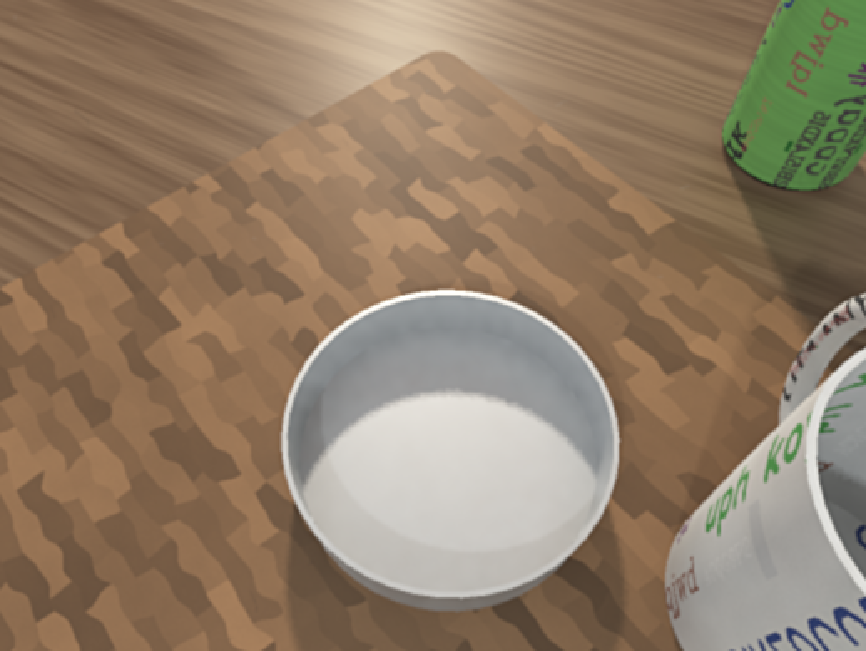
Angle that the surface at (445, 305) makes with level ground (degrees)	87°
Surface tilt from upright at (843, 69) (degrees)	0°
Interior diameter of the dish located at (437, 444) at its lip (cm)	11.8 cm
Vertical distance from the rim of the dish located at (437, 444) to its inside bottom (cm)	2.3 cm
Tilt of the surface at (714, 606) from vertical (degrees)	1°
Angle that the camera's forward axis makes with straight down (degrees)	34°
